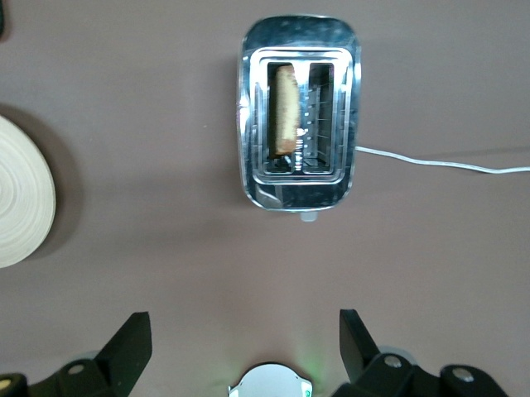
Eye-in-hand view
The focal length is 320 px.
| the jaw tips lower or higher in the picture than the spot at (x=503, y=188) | Lower. |
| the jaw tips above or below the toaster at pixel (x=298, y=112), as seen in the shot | Below. |
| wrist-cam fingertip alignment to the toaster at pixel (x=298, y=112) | Right 2.1 inches and up 5.6 inches. |
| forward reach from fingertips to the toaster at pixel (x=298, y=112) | 10.3 inches. |
